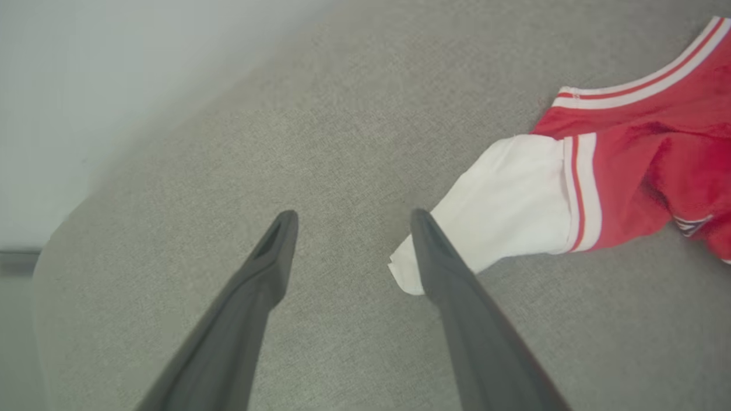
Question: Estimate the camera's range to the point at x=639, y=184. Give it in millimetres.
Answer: 179

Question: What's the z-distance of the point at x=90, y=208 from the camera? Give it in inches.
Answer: 13.1

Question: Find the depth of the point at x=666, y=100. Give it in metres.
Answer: 0.202

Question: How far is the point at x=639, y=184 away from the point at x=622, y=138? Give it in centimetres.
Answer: 3.3

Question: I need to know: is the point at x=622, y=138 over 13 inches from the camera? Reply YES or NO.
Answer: NO

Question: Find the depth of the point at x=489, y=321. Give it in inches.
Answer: 2.5

